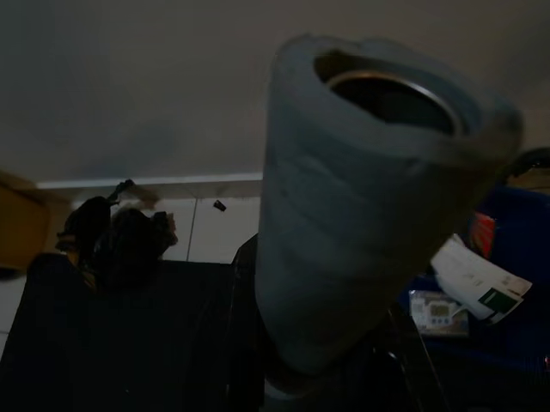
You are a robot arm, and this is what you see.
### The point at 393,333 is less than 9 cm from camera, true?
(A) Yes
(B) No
A

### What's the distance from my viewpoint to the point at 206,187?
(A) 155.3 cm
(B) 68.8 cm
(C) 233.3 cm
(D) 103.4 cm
B

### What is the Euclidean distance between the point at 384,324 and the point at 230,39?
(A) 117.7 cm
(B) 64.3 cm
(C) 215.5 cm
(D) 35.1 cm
D

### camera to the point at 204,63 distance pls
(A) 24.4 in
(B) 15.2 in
B

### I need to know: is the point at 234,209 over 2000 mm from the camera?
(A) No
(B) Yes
A

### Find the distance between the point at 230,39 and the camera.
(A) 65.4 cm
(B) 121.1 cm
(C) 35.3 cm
C

